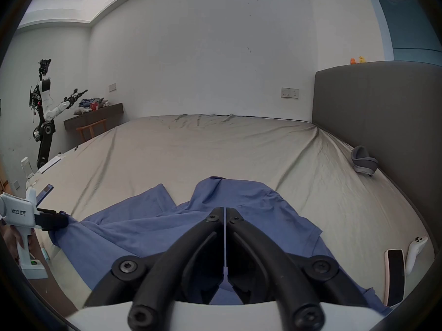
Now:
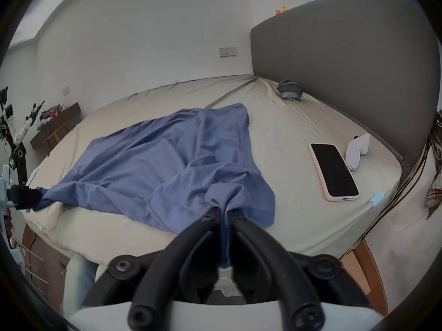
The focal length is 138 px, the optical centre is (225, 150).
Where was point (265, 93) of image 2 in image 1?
[337, 160]
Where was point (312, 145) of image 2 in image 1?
[388, 253]
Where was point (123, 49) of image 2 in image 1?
[180, 64]
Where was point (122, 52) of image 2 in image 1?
[179, 67]
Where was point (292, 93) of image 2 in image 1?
[368, 170]
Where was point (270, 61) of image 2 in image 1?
[337, 115]
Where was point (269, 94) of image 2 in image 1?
[342, 163]
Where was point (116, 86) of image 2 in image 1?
[165, 101]
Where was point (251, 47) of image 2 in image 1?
[314, 92]
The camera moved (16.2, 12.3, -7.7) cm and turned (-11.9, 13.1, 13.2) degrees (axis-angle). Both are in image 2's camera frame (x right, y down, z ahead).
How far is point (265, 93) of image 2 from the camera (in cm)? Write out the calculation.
Same point in image 1: (337, 160)
Lens distortion: too large to triangulate
Estimated depth: about 64.3 cm
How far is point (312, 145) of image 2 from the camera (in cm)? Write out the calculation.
Same point in image 1: (388, 253)
Lens distortion: too large to triangulate
Estimated depth: about 28.1 cm
